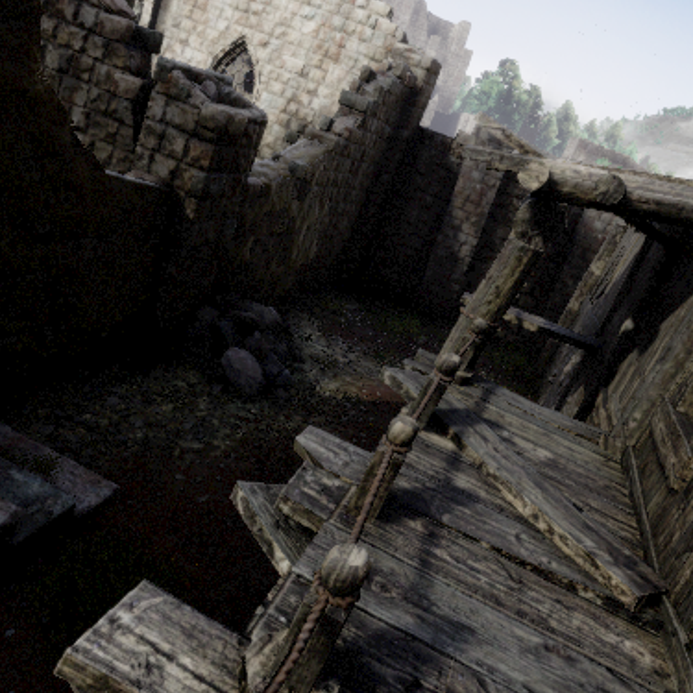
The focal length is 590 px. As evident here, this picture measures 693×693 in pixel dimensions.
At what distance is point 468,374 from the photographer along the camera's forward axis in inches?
271

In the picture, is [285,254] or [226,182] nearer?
[226,182]

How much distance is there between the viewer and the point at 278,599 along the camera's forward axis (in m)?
3.33

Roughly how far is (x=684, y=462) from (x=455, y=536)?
6.79 ft

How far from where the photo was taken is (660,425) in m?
5.60

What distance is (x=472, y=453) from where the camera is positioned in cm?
532

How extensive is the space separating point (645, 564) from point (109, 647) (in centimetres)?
361

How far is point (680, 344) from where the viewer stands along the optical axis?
6041 millimetres

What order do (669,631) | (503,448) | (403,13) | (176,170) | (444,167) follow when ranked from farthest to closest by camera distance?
(403,13) → (444,167) → (176,170) → (503,448) → (669,631)

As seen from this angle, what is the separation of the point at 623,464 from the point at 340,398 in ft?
20.5

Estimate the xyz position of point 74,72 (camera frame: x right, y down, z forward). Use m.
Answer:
(-4.58, -4.69, 10.04)

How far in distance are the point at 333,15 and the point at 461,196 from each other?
688 cm

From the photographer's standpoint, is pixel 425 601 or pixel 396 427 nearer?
pixel 425 601

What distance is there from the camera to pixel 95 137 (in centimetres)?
1021

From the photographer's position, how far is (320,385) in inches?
467

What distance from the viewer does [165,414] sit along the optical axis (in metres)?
9.11

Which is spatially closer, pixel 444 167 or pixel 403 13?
pixel 444 167

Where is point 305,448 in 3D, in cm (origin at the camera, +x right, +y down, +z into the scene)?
(-30, 77, 475)

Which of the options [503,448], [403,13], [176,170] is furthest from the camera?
[403,13]

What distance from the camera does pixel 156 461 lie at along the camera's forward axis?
808 cm

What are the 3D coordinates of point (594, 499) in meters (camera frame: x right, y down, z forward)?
(2.26, 1.37, 5.36)

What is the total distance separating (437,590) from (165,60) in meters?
8.63

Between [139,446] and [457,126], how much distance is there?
74649mm
